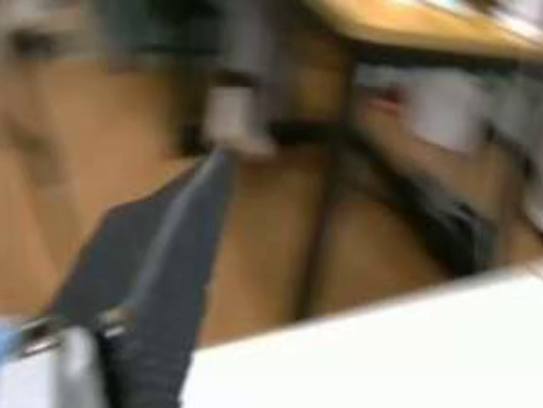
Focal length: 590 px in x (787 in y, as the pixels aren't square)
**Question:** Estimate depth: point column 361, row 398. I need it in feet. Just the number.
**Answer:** 1.4

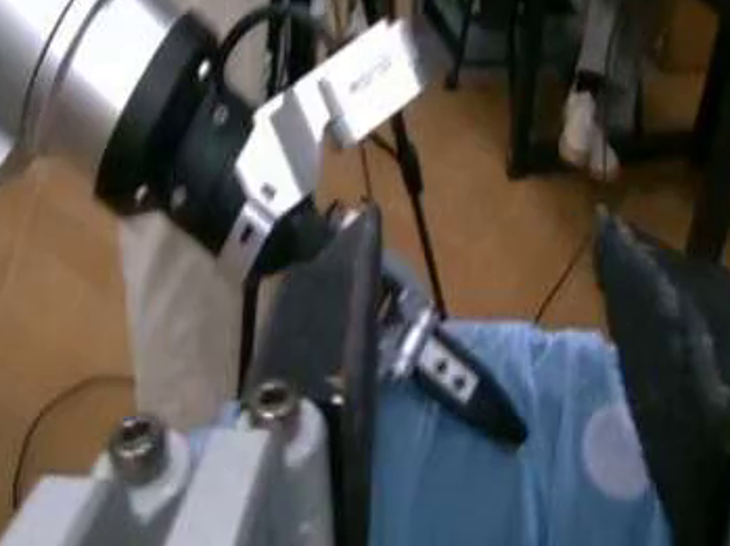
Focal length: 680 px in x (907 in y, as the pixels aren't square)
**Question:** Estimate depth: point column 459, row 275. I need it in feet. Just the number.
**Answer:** 5.8

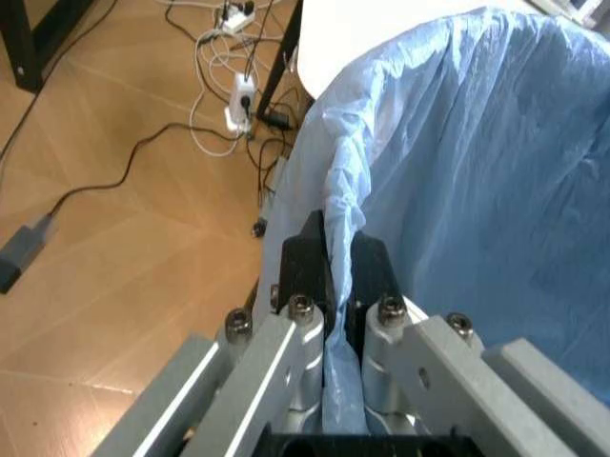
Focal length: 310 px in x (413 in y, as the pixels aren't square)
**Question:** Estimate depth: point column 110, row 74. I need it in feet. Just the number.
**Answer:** 3.6

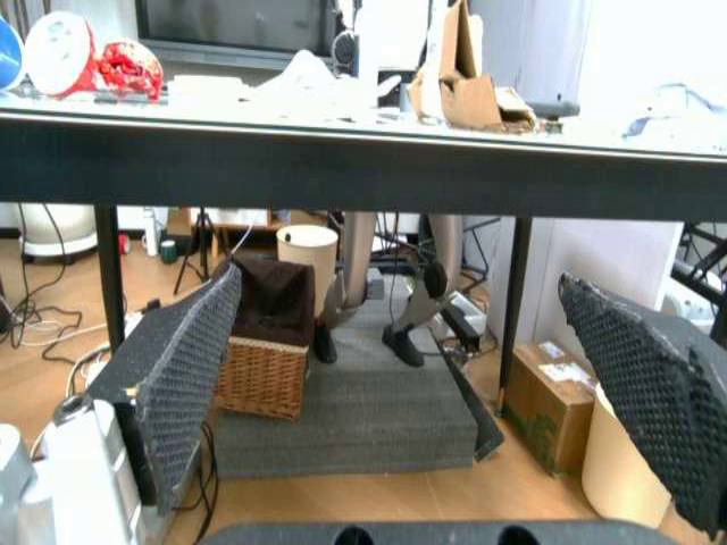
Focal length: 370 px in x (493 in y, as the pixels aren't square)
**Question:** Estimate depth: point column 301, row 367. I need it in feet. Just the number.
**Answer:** 3.4

